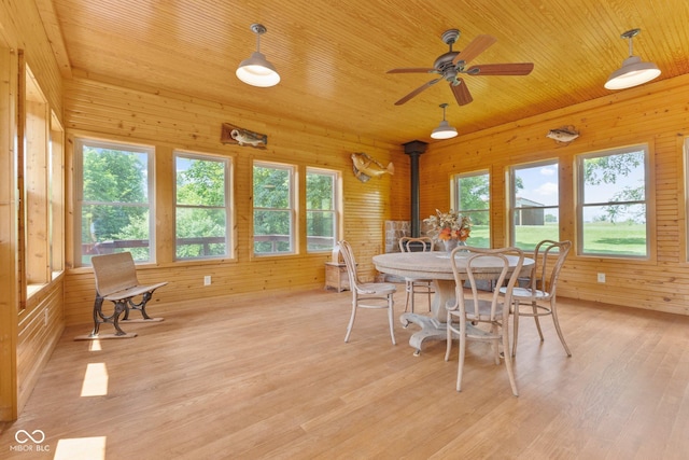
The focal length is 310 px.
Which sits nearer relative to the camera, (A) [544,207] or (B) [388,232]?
(A) [544,207]

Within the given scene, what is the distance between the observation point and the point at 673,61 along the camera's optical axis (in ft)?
11.1

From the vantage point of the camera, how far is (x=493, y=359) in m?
2.49

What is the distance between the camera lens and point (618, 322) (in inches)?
135

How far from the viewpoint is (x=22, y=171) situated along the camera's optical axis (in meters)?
1.98

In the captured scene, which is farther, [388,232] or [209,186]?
[388,232]

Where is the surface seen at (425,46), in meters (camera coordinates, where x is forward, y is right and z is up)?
(3.04, 0.80, 1.79)

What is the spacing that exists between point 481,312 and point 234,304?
134 inches

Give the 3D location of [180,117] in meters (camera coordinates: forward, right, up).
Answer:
(4.13, -2.19, 1.49)

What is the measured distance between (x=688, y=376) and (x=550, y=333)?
0.97m

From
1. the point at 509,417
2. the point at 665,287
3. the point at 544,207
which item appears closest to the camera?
the point at 509,417

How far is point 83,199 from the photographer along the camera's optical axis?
11.8 ft

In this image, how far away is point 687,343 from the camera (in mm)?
2814

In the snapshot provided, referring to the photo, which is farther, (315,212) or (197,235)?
(315,212)

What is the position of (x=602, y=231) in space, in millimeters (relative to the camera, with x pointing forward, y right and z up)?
(4406, 3665, -15)

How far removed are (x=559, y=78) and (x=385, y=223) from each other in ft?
11.8

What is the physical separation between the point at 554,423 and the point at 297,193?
437 cm

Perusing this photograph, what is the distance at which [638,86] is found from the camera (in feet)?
12.9

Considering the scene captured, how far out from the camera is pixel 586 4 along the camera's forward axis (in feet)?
8.28

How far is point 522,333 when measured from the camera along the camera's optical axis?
10.2 feet

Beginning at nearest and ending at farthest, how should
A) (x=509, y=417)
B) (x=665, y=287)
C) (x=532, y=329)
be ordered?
(x=509, y=417) → (x=532, y=329) → (x=665, y=287)

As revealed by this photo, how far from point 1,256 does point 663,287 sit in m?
6.33

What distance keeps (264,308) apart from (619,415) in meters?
3.57
